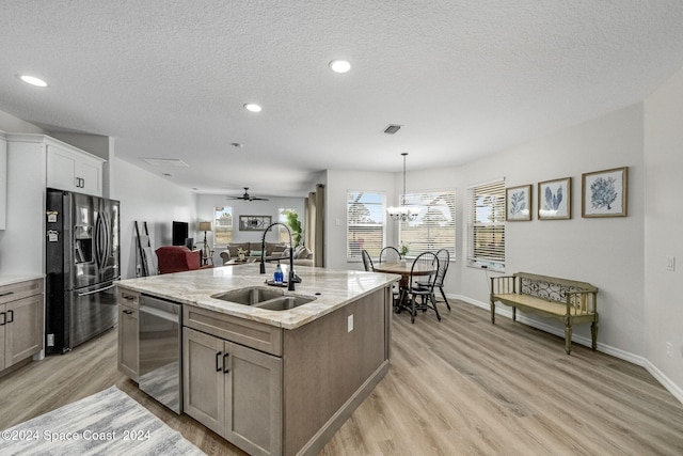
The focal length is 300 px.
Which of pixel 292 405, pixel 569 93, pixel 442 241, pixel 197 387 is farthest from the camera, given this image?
pixel 442 241

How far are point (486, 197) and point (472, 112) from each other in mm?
2395

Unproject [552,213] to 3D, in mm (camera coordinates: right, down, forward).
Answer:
(2705, -192, 3809)

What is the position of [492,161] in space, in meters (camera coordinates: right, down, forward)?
(2.48, -1.09, 4.87)

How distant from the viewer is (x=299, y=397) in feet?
5.34

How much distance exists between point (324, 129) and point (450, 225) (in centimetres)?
331

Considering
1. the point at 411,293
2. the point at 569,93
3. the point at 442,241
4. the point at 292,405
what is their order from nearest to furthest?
the point at 292,405 < the point at 569,93 < the point at 411,293 < the point at 442,241

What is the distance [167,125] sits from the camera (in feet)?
11.7

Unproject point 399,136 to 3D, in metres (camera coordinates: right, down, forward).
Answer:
(0.76, -1.20, 3.90)

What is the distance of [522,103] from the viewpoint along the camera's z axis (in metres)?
2.91

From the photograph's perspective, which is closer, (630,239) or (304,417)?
(304,417)

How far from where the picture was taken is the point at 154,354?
7.16 feet

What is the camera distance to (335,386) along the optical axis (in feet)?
6.46

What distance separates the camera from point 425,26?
180 centimetres

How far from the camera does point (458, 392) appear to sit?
246 cm

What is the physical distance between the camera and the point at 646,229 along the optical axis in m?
2.91

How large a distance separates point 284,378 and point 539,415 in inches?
75.8

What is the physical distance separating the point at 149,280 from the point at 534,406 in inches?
129

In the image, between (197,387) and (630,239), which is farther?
(630,239)

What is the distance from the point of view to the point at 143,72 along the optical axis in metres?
2.34

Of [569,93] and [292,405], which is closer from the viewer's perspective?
[292,405]

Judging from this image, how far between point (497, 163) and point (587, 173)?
144 cm

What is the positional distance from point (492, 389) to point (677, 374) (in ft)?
4.82
